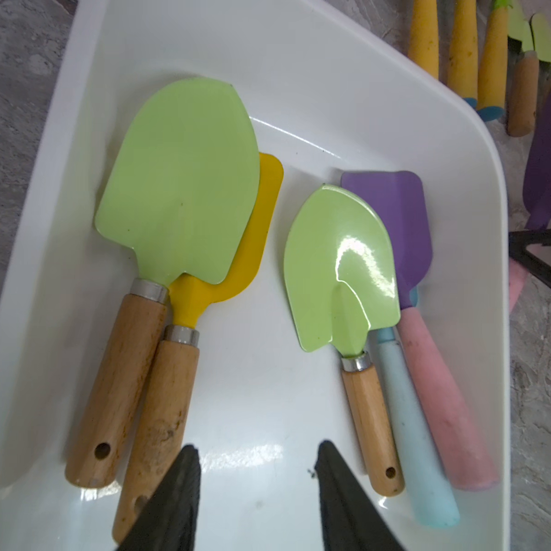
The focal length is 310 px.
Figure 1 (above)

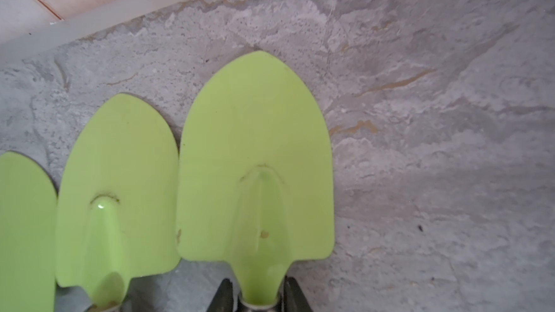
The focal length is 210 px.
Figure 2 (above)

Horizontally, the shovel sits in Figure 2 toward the left.
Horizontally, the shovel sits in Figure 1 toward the left.
